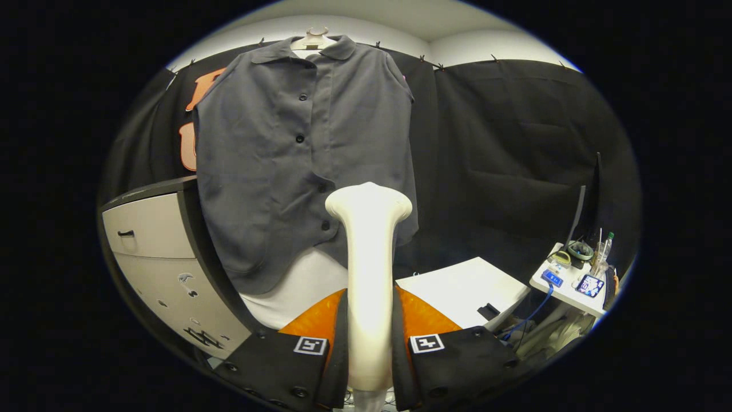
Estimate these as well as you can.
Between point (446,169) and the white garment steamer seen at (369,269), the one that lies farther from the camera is point (446,169).
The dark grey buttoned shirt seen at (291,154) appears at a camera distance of 297mm.
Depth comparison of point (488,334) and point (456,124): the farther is point (456,124).
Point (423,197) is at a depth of 1303mm.
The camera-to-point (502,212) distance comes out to 953mm.
